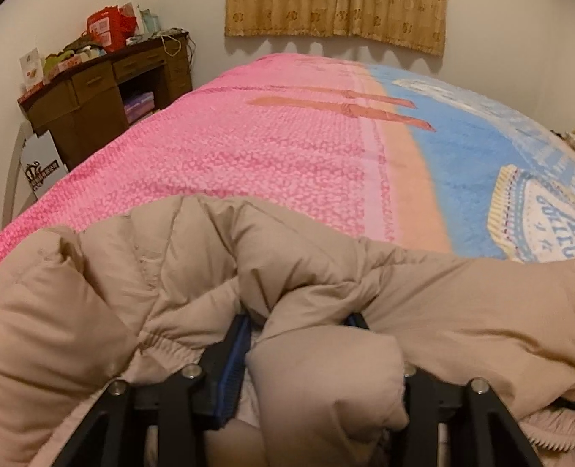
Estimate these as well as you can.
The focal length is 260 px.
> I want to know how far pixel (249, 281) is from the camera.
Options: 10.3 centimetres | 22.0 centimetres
10.3 centimetres
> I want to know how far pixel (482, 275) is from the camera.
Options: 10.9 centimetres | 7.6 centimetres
10.9 centimetres
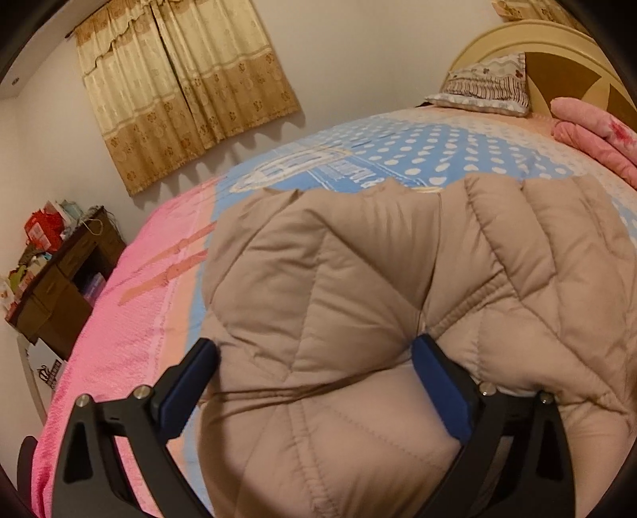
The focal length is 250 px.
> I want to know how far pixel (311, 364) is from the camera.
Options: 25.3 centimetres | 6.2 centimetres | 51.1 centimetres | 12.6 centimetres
12.6 centimetres
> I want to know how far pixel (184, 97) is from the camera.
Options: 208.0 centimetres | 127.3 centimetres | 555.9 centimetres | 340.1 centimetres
127.3 centimetres
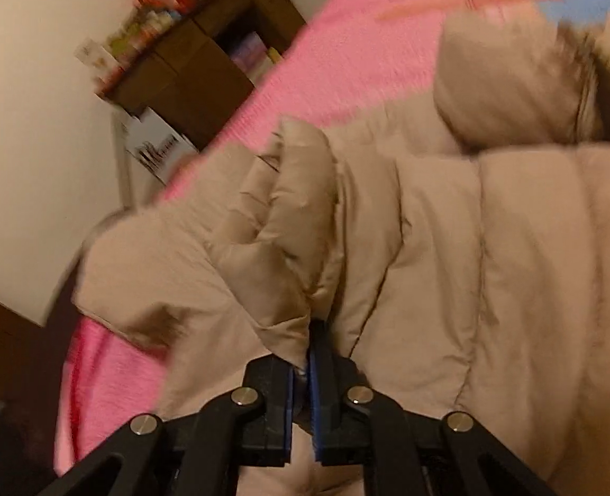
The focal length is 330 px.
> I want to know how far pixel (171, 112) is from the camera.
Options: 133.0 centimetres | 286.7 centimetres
133.0 centimetres
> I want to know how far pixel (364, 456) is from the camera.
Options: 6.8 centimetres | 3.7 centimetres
6.8 centimetres
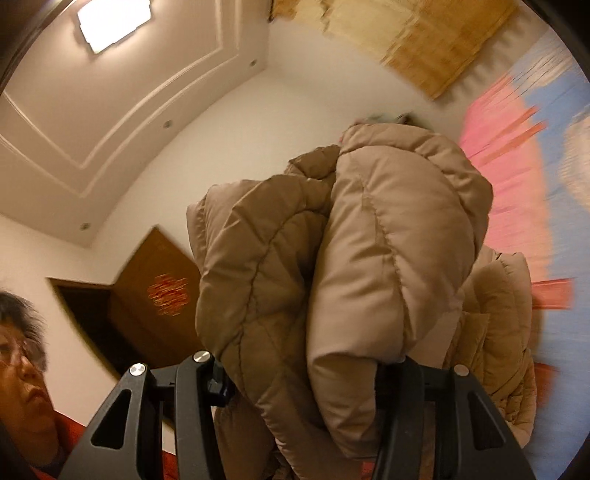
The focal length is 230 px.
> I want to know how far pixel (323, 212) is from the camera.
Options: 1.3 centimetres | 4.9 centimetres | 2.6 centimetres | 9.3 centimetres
9.3 centimetres
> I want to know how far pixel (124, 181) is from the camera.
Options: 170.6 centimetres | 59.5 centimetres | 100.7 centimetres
170.6 centimetres
